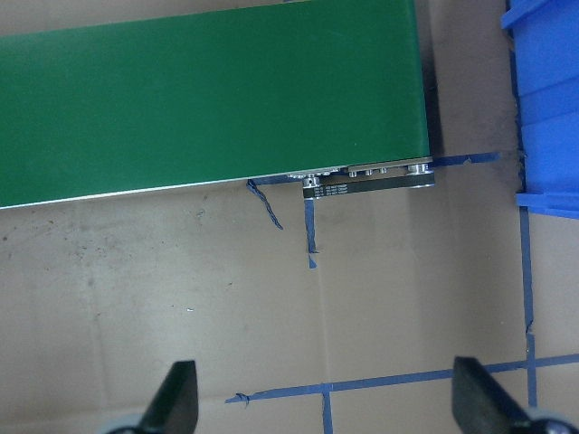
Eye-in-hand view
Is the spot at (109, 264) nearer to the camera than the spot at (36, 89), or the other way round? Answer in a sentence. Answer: Between the spot at (36, 89) and the spot at (109, 264), the lens is nearest to the spot at (36, 89).
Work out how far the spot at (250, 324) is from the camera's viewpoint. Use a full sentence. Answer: The camera's distance to the spot at (250, 324) comes out to 46.5 centimetres.
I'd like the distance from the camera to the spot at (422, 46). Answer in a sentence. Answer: The spot at (422, 46) has a depth from the camera of 44.9 centimetres.
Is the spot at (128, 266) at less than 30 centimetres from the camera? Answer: no
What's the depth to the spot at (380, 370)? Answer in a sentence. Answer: Seen from the camera, the spot at (380, 370) lies at a depth of 47.3 centimetres.
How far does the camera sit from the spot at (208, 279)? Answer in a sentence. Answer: Measured from the camera, the spot at (208, 279) is 46.0 centimetres away.
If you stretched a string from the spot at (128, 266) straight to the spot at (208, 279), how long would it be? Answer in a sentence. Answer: A straight line from the spot at (128, 266) to the spot at (208, 279) would be 8.8 centimetres long.
